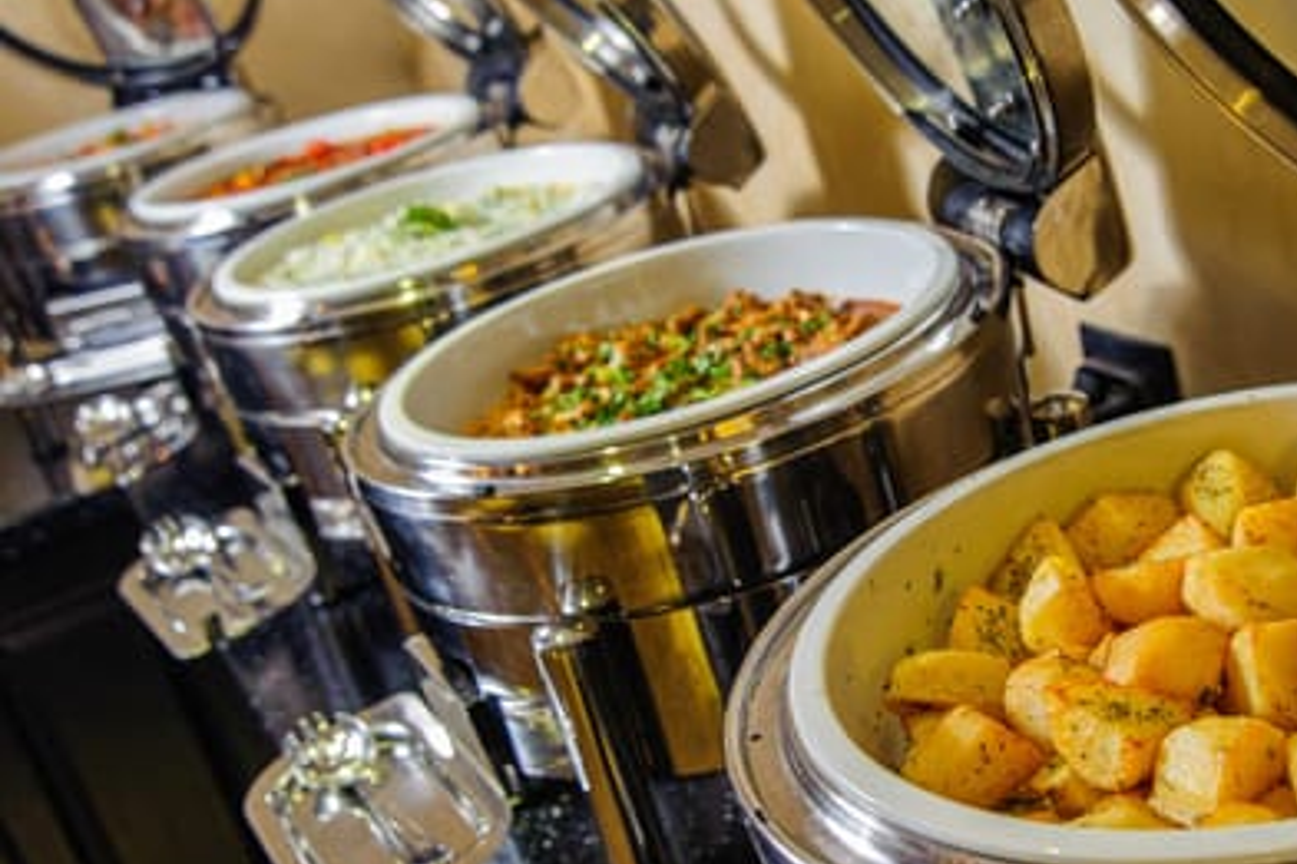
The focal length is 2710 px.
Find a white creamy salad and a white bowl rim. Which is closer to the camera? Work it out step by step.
White creamy salad: at (415, 236), depth ≈ 216.5 cm
White bowl rim: at (689, 415), depth ≈ 149.8 cm
Comparison: 149.8 < 216.5
Closer to the camera: white bowl rim
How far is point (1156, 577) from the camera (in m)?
1.276
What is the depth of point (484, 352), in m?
1.819
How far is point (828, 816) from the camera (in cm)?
113.8
